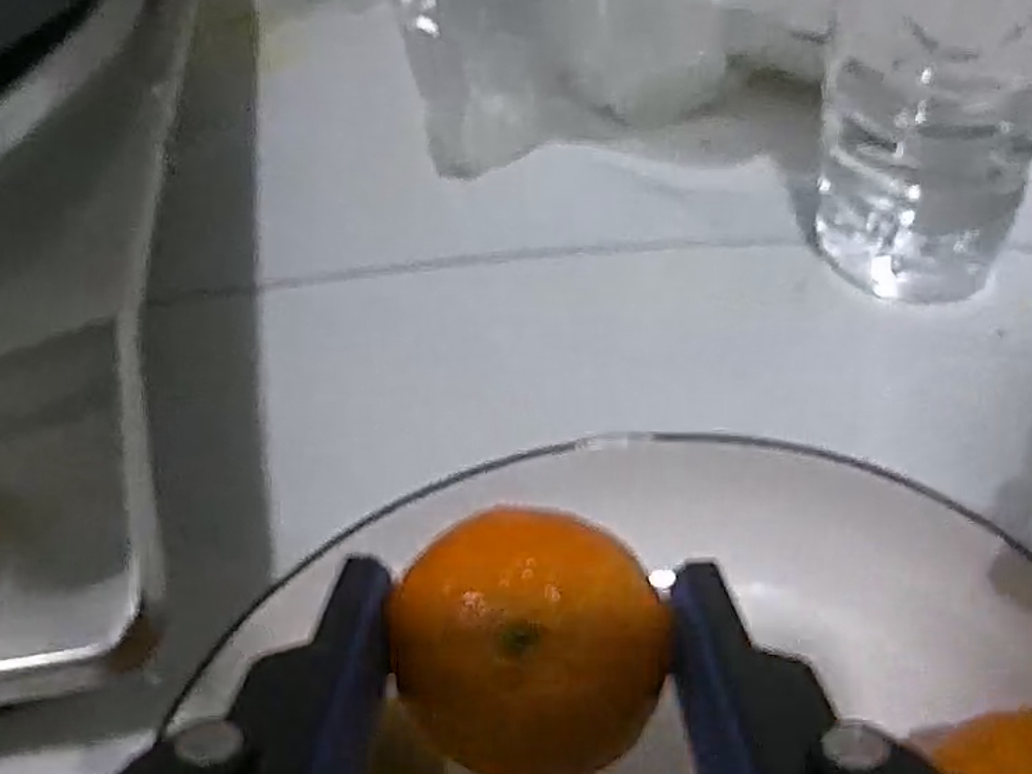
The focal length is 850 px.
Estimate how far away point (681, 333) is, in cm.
22.8
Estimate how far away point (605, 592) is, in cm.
10.5
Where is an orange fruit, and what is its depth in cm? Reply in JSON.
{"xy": [526, 619], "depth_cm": 10.1}
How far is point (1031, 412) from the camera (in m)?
0.19
